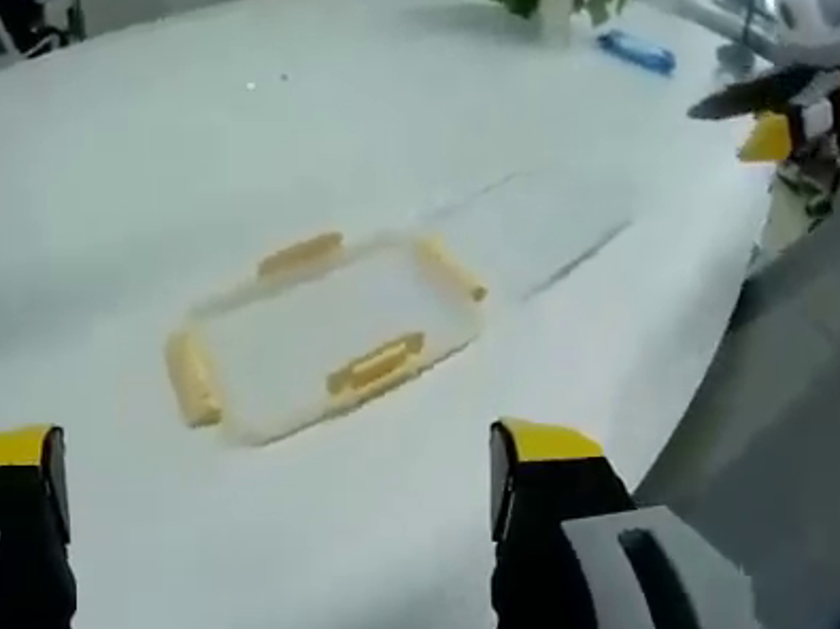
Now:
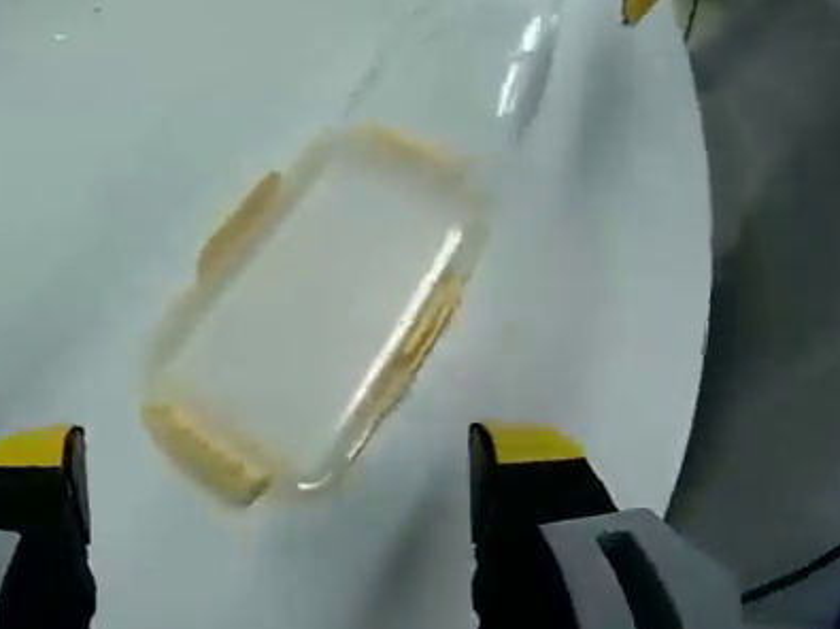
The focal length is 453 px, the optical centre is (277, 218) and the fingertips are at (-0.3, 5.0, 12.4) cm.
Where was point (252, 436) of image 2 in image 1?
[231, 384]
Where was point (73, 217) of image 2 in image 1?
[189, 208]
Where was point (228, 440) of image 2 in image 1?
[213, 379]
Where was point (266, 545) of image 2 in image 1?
[206, 458]
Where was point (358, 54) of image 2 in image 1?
[454, 186]
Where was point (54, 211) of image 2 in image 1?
[177, 199]
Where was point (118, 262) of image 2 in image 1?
[206, 245]
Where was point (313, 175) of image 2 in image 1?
[369, 250]
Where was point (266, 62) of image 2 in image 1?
[383, 165]
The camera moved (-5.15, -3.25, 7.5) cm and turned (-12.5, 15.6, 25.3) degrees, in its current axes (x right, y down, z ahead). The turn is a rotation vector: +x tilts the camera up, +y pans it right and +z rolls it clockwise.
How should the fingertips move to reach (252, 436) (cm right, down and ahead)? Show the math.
Match in image 1: (231, 384)
Lens distortion: significant, but it mostly cancels in the depth
Without the rotation = (231, 384) rotated by (12.5, -15.6, -25.3) degrees = (165, 316)
Disparity in y = 316 - 436 = -120 px
Pixels from centre = 316 - 218 = 98 px
Depth = (focal length × move down - pixels from centre × move ahead) / disparity = (453 × (-3.25) - 98 × 7.5) / (-120) = (-1472.25 - 735) / (-120) = -2207.25 / (-120) = 18.4 cm
Right of the camera ≈ -1.1 cm
Down from the camera ≈ 9.7 cm
Offset = (right, down, depth) - fingertips = (-1.1, 9.7, 18.4) - (-0.3, 5.0, 12.4) = (-0.8, 4.7, 6.0) cm
Between the fingers? no
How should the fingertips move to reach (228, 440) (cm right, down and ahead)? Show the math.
Match in image 1: (213, 379)
Lens distortion: significant, but it mostly cancels in the depth
Without the rotation = (213, 379) rotated by (12.5, -15.6, -25.3) degrees = (147, 321)
Disparity in y = 321 - 440 = -119 px
Pixels from centre = 321 - 218 = 103 px
Depth = (focal length × move down - pixels from centre × move ahead) / disparity = (453 × (-3.25) - 103 × 7.5) / (-119) = (-1472.25 - 772.5) / (-119) = -2244.75 / (-119) = 18.9 cm
Right of the camera ≈ -2.2 cm
Down from the camera ≈ 10.2 cm
Offset = (right, down, depth) - fingertips = (-2.2, 10.2, 18.9) - (-0.3, 5.0, 12.4) = (-1.9, 5.2, 6.5) cm
Between the fingers? no
